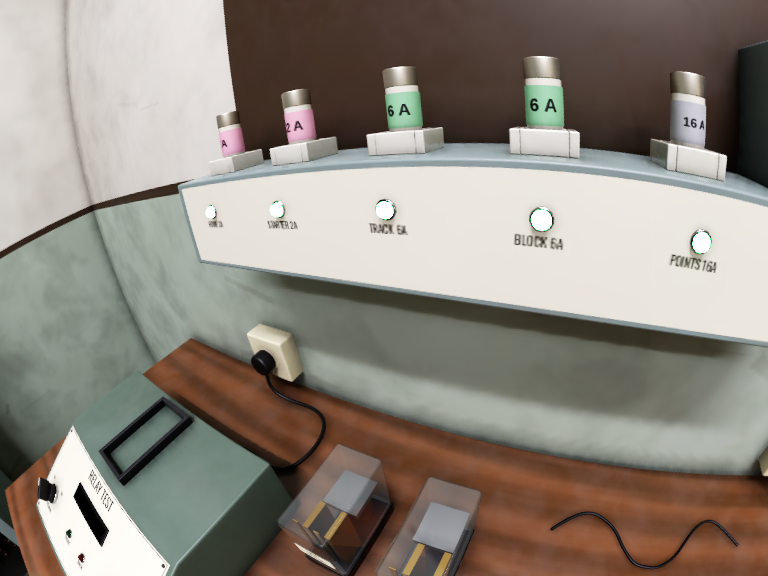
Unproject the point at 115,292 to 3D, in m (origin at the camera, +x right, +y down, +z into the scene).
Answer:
(-0.916, 0.015, 0.916)

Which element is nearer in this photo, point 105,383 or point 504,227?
point 504,227

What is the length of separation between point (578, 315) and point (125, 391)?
0.592m

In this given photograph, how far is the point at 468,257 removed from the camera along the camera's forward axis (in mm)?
195

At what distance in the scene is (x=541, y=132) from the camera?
159 mm

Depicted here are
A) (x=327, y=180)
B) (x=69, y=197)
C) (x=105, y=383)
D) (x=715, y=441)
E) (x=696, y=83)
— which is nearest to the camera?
(x=696, y=83)

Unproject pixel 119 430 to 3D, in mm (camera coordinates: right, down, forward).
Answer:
(-364, 196, 343)

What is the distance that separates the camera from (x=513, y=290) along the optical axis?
0.190 meters

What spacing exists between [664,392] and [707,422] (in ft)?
0.307

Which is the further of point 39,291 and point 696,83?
point 39,291

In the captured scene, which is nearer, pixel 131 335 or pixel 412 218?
pixel 412 218

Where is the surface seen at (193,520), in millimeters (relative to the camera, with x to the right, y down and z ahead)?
(-186, 227, 243)

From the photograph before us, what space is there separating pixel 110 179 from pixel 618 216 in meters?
0.990

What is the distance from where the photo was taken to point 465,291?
20.6 centimetres

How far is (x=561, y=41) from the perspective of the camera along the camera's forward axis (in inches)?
7.10

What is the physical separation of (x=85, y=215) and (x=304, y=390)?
935 millimetres

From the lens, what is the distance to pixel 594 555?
24.6cm

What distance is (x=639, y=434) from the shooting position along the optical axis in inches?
12.25

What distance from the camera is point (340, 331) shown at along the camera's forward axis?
1.521 feet

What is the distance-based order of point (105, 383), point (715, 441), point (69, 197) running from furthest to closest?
1. point (105, 383)
2. point (69, 197)
3. point (715, 441)

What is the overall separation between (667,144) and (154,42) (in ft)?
2.237

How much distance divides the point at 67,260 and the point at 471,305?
115.6cm

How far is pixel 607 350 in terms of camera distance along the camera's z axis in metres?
0.293
